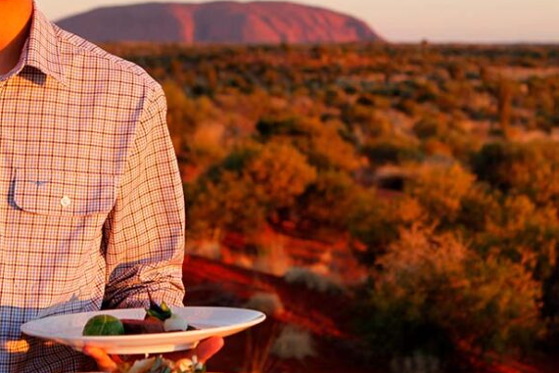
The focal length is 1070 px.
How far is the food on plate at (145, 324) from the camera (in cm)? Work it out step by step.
Opposite edges: (82, 330), (188, 323)
Actual span ≈ 20.4 cm
Span in pixels = √((188 − 82)² + (330 − 323)²) = 106 px
Distance = focal length × actual span / span in pixels = 1070 × 20.4 / 106 = 205.9 cm
